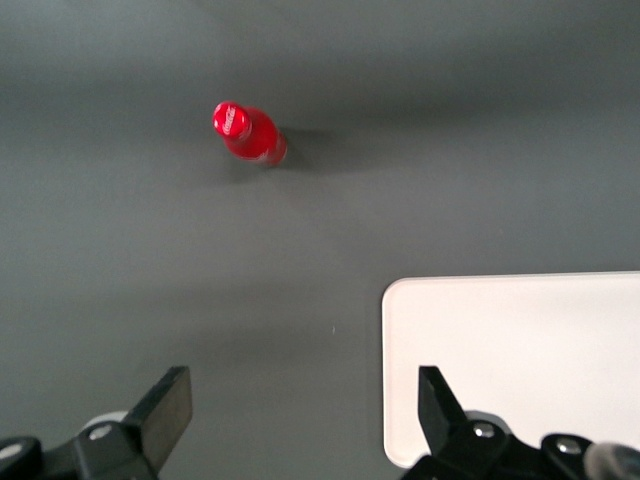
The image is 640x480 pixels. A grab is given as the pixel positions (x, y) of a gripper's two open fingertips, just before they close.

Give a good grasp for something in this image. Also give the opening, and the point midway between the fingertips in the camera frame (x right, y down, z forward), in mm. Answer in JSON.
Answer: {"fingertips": [[228, 92], [255, 163]], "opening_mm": 68, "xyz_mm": [-76, -103, 353]}

